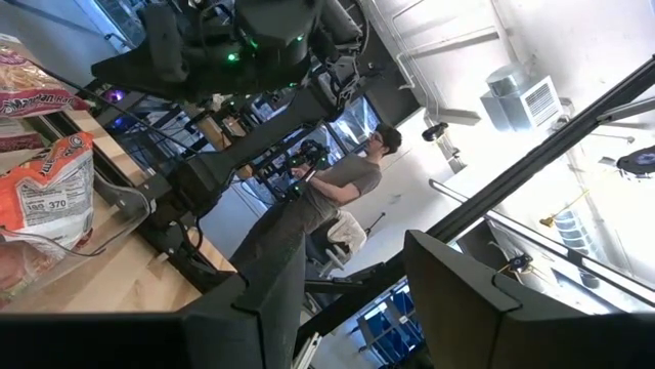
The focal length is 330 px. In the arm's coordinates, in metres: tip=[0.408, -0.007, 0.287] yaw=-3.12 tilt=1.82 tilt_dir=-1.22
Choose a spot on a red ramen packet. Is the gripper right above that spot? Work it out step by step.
Red ramen packet: pixel (33, 93)
Where the gripper would land: below the picture
Offset right in the picture ≈ -0.266 m
Offset up in the picture ≈ 0.184 m
Picture right, in the arm's axes = (cos(yaw), sin(yaw)) = (cos(-3.12), sin(-3.12)) = (-1.000, -0.022)
Picture up, in the arm's axes = (-sin(yaw), cos(yaw)) = (0.022, -1.000)
Move = offset right × picture right + offset up × picture up = -0.266 × (-1.000, -0.022) + 0.184 × (0.022, -1.000) = (0.270, -0.178) m
Target = tip + move = (0.408, -0.007) + (0.270, -0.178) = (0.678, -0.185) m
Distance to move = √(0.270² + (-0.178)²) = 0.323 m
Lined up (within 0.02 m)? 0.323 ≥ 0.02, so no
